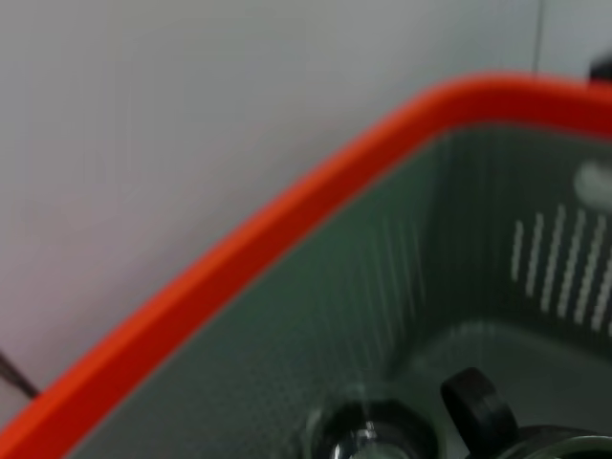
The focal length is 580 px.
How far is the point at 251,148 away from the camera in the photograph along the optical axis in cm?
29.5

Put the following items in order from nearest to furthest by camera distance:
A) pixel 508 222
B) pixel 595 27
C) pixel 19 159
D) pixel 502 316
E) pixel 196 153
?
pixel 19 159 → pixel 196 153 → pixel 508 222 → pixel 502 316 → pixel 595 27

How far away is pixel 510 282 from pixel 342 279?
0.130 m

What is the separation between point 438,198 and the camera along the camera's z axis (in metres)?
0.328

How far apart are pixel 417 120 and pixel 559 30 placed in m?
0.233

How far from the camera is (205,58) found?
25.0 cm

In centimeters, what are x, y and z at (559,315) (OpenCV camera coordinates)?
(16.3, 5.1, 36.9)

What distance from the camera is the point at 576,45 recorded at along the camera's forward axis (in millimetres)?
485

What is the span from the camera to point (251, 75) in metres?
0.268

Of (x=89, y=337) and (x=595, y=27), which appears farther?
(x=595, y=27)

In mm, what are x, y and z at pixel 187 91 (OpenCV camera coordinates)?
(-49, -62, 255)

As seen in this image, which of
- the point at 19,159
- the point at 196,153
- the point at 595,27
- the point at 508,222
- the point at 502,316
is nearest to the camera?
the point at 19,159

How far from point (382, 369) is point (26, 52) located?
278mm

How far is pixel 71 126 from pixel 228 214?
0.099m

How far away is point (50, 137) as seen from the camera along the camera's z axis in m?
0.230

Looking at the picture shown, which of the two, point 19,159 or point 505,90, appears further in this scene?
point 505,90

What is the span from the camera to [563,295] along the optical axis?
14.00 inches

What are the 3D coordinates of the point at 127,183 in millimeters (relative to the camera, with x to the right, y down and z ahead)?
(-77, -23, 262)

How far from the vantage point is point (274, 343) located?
0.289 metres

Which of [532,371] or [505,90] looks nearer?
[505,90]

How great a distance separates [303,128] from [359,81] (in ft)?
0.130

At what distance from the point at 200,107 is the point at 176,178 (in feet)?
0.118

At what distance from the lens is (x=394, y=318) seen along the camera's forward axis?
0.367m
